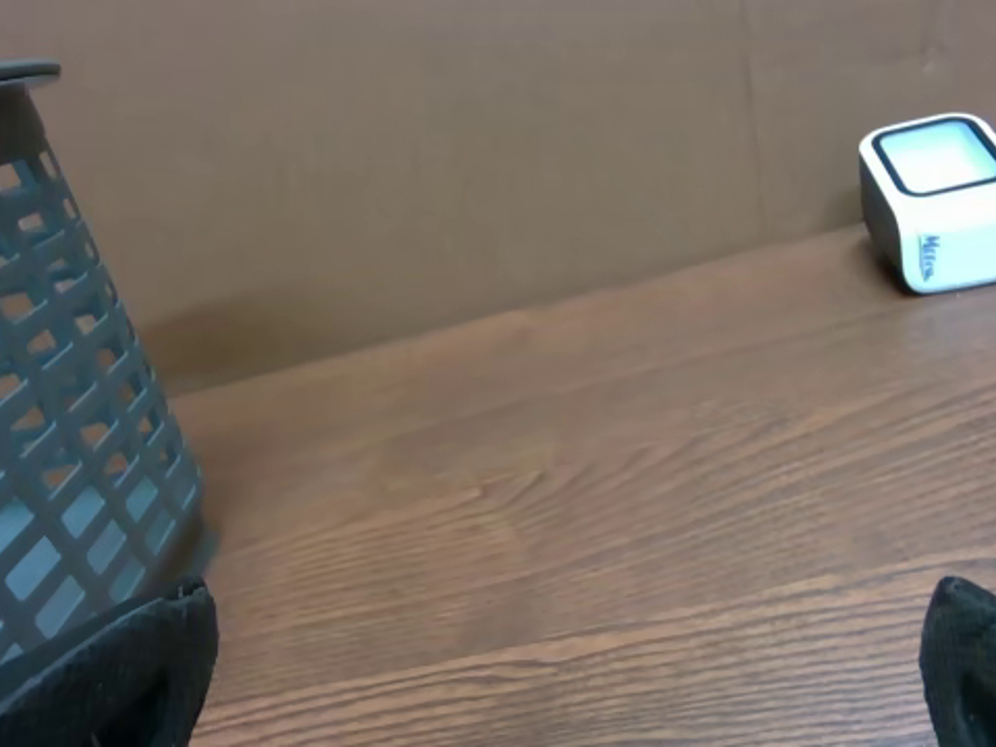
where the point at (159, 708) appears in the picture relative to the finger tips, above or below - Below.
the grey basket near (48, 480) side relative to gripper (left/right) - Left.
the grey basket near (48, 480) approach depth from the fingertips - 178 millimetres.
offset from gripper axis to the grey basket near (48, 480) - Left: 231 millimetres and down: 102 millimetres.
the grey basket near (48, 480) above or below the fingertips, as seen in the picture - Above.
